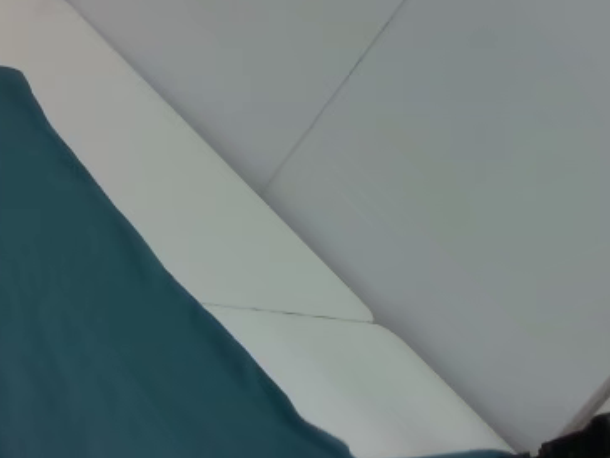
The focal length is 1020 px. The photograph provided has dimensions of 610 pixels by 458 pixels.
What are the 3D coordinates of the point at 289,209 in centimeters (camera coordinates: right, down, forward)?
(-1.5, -1.9, 101.5)

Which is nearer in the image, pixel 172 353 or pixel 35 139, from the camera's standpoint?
pixel 172 353

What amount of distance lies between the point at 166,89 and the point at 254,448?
619 mm

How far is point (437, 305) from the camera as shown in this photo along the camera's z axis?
0.926m

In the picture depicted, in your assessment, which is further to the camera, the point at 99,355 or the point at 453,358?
the point at 453,358

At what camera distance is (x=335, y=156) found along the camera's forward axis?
3.253 feet

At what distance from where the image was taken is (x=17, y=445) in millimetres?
429

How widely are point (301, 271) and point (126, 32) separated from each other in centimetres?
40.0

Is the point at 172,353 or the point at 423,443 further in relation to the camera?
the point at 423,443

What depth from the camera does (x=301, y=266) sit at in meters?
0.915

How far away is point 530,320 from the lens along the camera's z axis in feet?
2.896

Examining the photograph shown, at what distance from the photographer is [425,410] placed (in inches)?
31.66

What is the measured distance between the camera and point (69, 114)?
84.1 cm

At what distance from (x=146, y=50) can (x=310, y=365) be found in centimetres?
52.6

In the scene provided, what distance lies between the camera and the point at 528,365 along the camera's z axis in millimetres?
881

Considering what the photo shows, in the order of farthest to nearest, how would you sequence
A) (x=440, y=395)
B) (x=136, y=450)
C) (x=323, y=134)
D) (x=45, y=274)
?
(x=323, y=134) > (x=440, y=395) > (x=45, y=274) > (x=136, y=450)

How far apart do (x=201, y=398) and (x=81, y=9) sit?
0.719 meters

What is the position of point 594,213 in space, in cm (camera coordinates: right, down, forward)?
(24.3, -1.3, 85.8)

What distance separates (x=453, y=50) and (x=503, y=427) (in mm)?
340

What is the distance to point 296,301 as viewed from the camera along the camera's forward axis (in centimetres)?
82.1

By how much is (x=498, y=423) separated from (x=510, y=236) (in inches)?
6.44

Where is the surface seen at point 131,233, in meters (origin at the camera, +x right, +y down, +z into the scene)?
(-0.120, 0.003, 0.702)

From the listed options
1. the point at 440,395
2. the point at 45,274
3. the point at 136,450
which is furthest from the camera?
the point at 440,395
